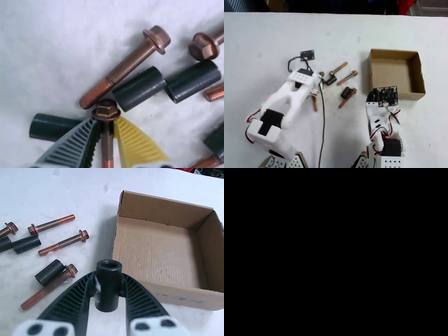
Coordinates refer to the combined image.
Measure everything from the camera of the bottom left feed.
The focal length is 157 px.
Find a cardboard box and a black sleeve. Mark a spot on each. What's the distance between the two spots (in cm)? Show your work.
Cardboard box: at (164, 204), depth: about 24.5 cm
Black sleeve: at (108, 286), depth: about 11.7 cm
Gap in the image plane: about 12.8 cm
Depth gap = 24.5 - 11.7 = 12.8 cm
Distance = sqrt(gap in the image plane^2 + depth gap^2) = sqrt(12.8^2 + 12.8^2) = 18.1 cm
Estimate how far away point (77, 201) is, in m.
0.287
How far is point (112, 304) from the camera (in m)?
0.125
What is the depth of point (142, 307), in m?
0.090
